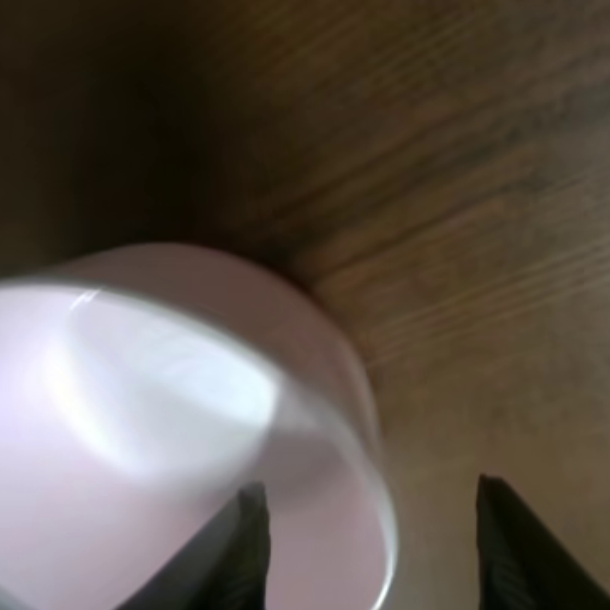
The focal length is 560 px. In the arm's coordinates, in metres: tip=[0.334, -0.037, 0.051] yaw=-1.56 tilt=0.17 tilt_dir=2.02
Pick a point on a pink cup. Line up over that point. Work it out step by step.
Pink cup: pixel (96, 391)
Where the gripper would land: (394, 333)
Error right in the image ≈ -0.085 m
Error up in the image ≈ -0.024 m
Image right, in the arm's axes = (cos(yaw), sin(yaw)) = (cos(-1.56), sin(-1.56)) = (0.011, -1.000)
Image up, in the arm's axes = (-sin(yaw), cos(yaw)) = (1.000, 0.011)
Move = error right × image right + error up × image up = -0.085 × (0.011, -1.000) + (-0.024) × (1.000, 0.011) = (-0.025, 0.085) m
New position = tip + move = (0.334, -0.037) + (-0.025, 0.085) = (0.309, 0.048) m
Length of the move = √((-0.025)² + 0.085²) = 0.089 m
Lined up to begin with (within 0.02 m)? 0.089 ≥ 0.02, so no
